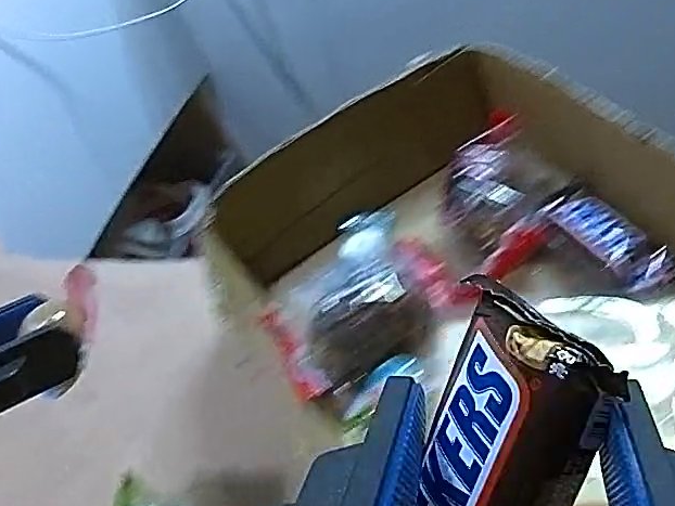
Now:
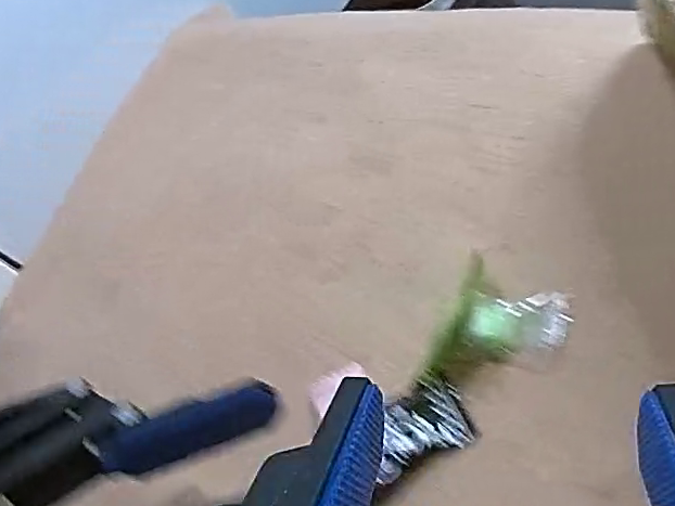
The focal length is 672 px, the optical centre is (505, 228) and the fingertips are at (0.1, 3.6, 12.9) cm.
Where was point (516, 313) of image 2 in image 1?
out of view
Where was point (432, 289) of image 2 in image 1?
[105, 495]
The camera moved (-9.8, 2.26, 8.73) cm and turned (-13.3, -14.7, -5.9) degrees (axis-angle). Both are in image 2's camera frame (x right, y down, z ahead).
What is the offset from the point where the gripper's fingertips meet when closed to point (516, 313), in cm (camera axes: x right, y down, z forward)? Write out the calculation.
Match in image 1: out of view, so can't triangulate
Depth ≈ 22.4 cm
Right of the camera = (x − centre x) × depth / focal length = (516 − 505) × 22.4 / 672 = 0.4 cm
Down from the camera = (y − centre y) × depth / focal length = (313 − 228) × 22.4 / 672 = 2.8 cm
From the fingertips = (right, down, depth) − fingertips = (0.4, 2.8, 22.4) − (0.1, 3.6, 12.9) = (0.3, -0.8, 9.5) cm
Would the fingertips close on that exact spot? no
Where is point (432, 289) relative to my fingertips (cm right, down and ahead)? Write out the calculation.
Match in image 1: (105, 495)
Lens distortion: too large to triangulate
Depth ≈ 24.2 cm
Right of the camera = (x − centre x) × depth / focal length = (432 − 505) × 24.2 / 672 = -2.6 cm
Down from the camera = (y − centre y) × depth / focal length = (289 − 228) × 24.2 / 672 = 2.2 cm
From the fingertips = (right, down, depth) − fingertips = (-2.6, 2.2, 24.2) − (0.1, 3.6, 12.9) = (-2.7, -1.4, 11.3) cm
Would the fingertips close on that exact spot? no
